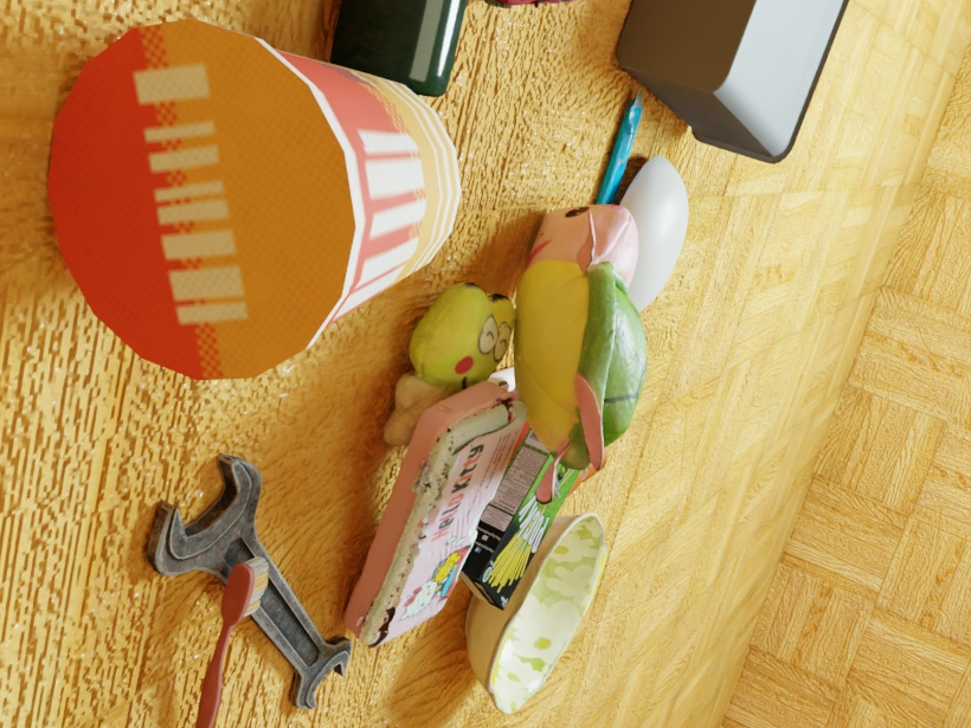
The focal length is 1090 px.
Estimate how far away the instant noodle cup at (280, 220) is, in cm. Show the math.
Opposite edges: (48, 199), (460, 199)
True size ~ 16.4 cm
Size in the image = 460 - 48 = 412 px
Distance = focal length * true size / size in the image = 1090 * 16.4 / 412 = 43.4 cm
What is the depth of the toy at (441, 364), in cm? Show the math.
Opposite edges: (504, 294), (386, 442)
True size ~ 11.9 cm
Size in the image = sqrt((504 - 386)**2 + (442 - 294)**2) = 189 px
Distance = focal length * true size / size in the image = 1090 * 11.9 / 189 = 68.6 cm
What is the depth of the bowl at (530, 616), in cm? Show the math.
Opposite edges: (593, 513), (485, 689)
True size ~ 18.3 cm
Size in the image = sqrt((593 - 485)**2 + (689 - 513)**2) = 206 px
Distance = focal length * true size / size in the image = 1090 * 18.3 / 206 = 96.8 cm
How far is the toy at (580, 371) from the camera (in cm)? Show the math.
Opposite edges: (586, 205), (586, 479)
True size ~ 18.1 cm
Size in the image = 479 - 205 = 274 px
Distance = focal length * true size / size in the image = 1090 * 18.1 / 274 = 72.0 cm
